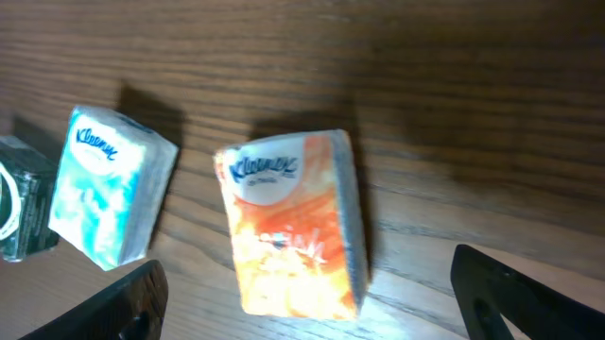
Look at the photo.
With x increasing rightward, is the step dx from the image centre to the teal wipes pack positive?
no
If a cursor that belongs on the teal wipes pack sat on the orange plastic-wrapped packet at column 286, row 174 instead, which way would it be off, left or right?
right
